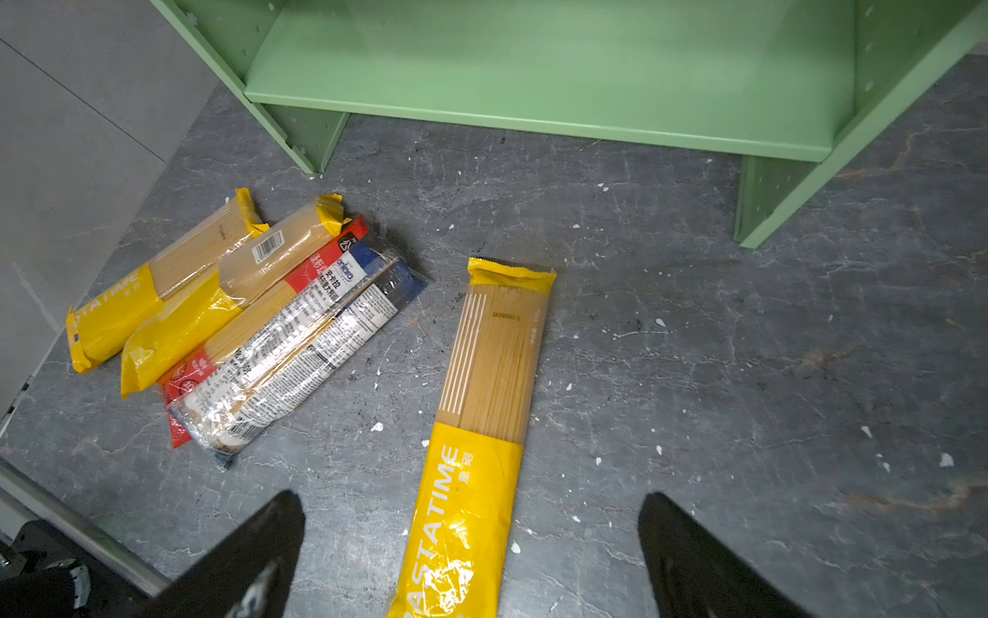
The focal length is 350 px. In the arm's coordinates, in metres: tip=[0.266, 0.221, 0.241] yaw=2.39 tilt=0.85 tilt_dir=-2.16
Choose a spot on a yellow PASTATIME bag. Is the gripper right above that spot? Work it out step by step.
Yellow PASTATIME bag: at (461, 522)
Going straight down, the gripper lands at: (516, 467)
Error right in the picture ~ -0.046 m
Error up in the picture ~ -0.037 m
Picture right, in the arm's axes = (cos(yaw), sin(yaw)) = (cos(2.39), sin(2.39)) = (-0.731, 0.683)
Picture up, in the arm's axes = (-sin(yaw), cos(yaw)) = (-0.683, -0.731)
Move = error right * picture right + error up * picture up = -0.046 * (-0.731, 0.683) + (-0.037) * (-0.683, -0.731) = (0.059, -0.004) m
Target = tip + move = (0.266, 0.221) + (0.059, -0.004) = (0.325, 0.217) m
Length of the move = sqrt(0.059**2 + (-0.004)**2) = 0.059 m
Lined up (within 0.02 m)? 0.059 >= 0.02, so no
